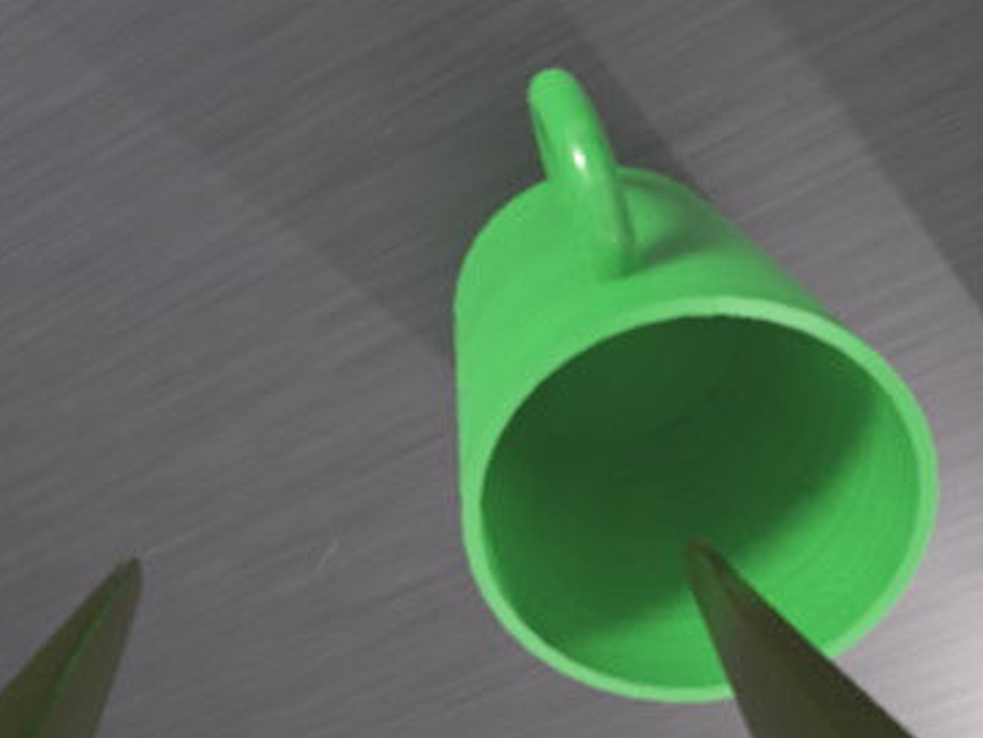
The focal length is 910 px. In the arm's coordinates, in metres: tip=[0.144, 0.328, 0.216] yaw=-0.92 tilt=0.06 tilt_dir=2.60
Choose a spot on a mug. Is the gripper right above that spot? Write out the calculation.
Mug: pixel (668, 426)
Going straight down, the gripper lands at: (427, 257)
Offset right in the image ≈ 0.071 m
Offset up in the image ≈ -0.053 m
Image right, in the arm's axes = (cos(yaw), sin(yaw)) = (cos(-0.92), sin(-0.92)) = (0.606, -0.796)
Image up, in the arm's axes = (-sin(yaw), cos(yaw)) = (0.796, 0.606)
Move = offset right × image right + offset up × image up = 0.071 × (0.606, -0.796) + (-0.053) × (0.796, 0.606) = (0.001, -0.089) m
Goal = tip + move = (0.144, 0.328) + (0.001, -0.089) = (0.145, 0.239) m
Length of the move = √(0.001² + (-0.089)²) = 0.089 m
Lined up (within 0.02 m)? 0.089 ≥ 0.02, so no
